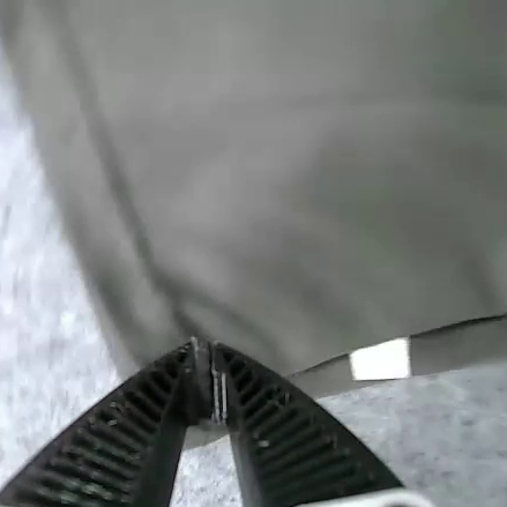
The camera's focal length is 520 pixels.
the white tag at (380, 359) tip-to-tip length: 1.7 cm
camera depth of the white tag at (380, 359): 14.8 cm
